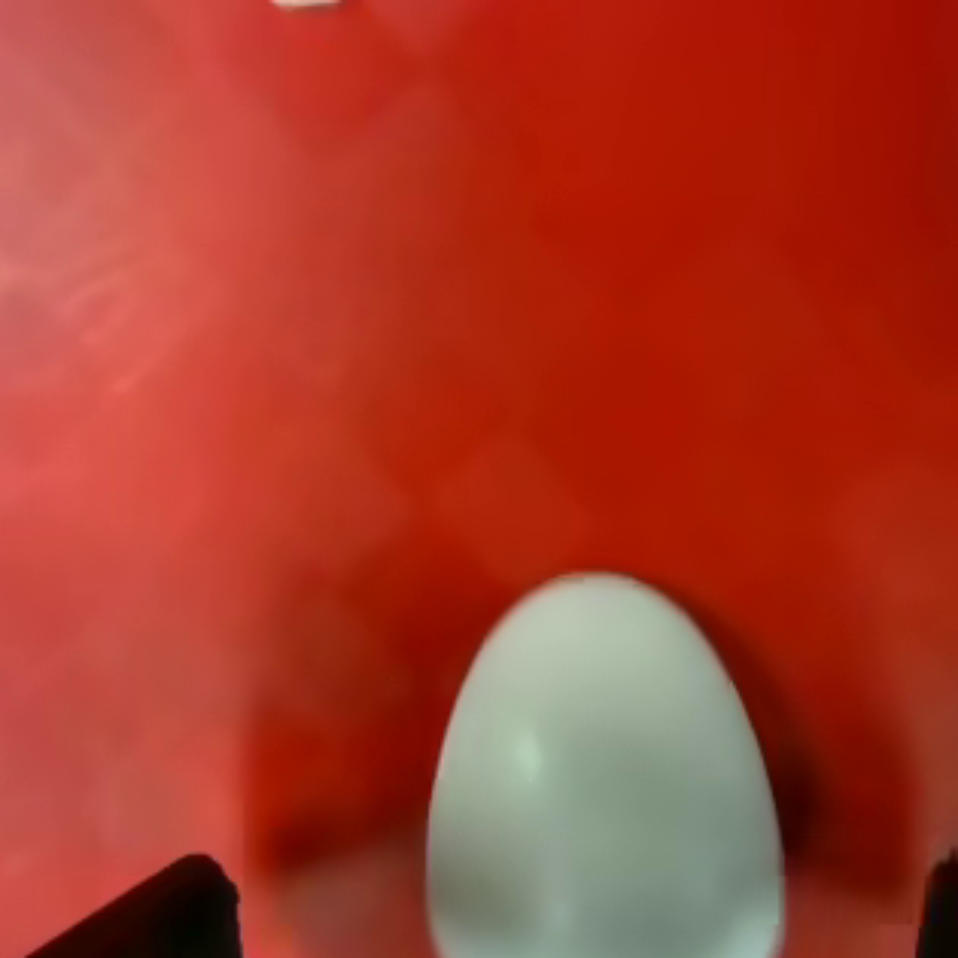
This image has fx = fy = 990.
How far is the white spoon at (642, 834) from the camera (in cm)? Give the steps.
Actual size ≈ 3.5 cm
Endpoints: (430, 834), (777, 834)
Apparent size = 777 - 430 = 347 px
Depth = focal length * actual size / apparent size = 990 * 3.5 / 347 = 10.0 cm
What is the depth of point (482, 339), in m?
0.086
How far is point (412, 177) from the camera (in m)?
0.082
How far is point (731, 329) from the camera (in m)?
0.085
